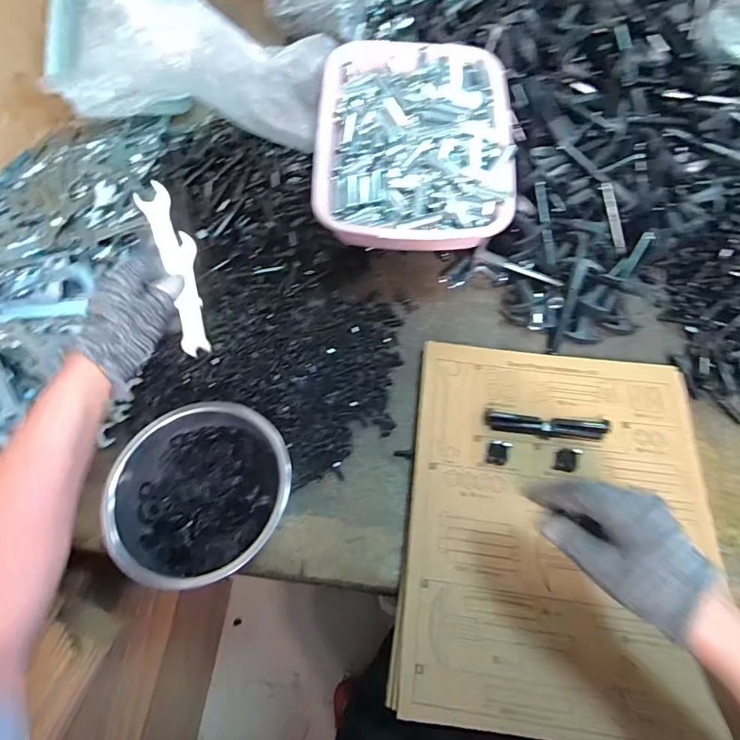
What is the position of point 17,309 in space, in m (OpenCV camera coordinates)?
(-0.439, -0.075, 0.563)

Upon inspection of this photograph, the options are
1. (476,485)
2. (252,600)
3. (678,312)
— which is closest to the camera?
(476,485)

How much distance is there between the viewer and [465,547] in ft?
1.47

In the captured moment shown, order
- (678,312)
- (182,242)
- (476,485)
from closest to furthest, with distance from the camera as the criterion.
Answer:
(182,242), (476,485), (678,312)

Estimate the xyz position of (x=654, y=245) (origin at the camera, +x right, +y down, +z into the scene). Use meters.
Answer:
(0.371, -0.163, 0.589)

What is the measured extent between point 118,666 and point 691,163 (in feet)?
3.64

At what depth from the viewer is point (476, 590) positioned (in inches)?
16.85

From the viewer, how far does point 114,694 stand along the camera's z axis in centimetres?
64.5

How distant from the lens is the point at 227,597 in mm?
1100

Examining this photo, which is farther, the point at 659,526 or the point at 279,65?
the point at 279,65

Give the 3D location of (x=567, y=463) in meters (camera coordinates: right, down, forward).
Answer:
(0.213, 0.101, 0.488)

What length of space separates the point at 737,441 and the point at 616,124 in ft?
1.51

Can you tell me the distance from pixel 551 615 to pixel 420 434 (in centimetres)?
21.0

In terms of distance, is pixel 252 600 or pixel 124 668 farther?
pixel 252 600

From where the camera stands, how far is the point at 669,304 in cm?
61.1

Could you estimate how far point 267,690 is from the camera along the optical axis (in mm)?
1022

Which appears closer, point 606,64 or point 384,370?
point 384,370

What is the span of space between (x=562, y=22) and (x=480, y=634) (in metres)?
0.84

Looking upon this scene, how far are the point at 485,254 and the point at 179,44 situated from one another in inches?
16.13

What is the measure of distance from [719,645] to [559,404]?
0.904ft

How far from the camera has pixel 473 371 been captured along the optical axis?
1.795ft

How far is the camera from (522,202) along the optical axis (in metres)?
0.61

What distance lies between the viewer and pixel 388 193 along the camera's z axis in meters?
0.57
